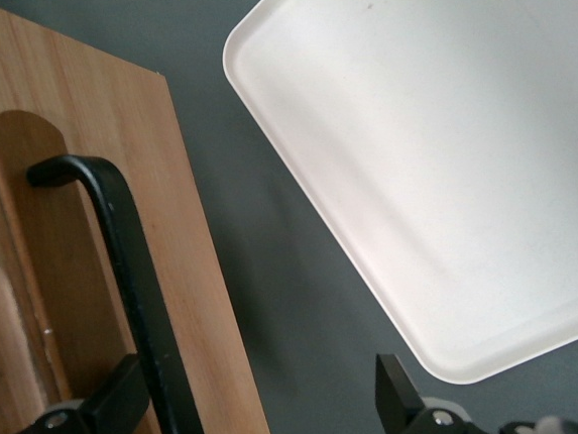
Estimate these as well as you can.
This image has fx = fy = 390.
The camera sees the black handle at 126,278 at a depth of 116 mm.
Seen from the camera, the point at 576,45 lies at a depth of 289 mm.
The distance between the lens and the point at 64,188 is 139 mm.
The distance from the camera to the point at 567,270 minus the distance to the point at 7,160 comes out to 181 mm.
Along the camera's viewing axis, the point at 103,343 is 136 mm out.
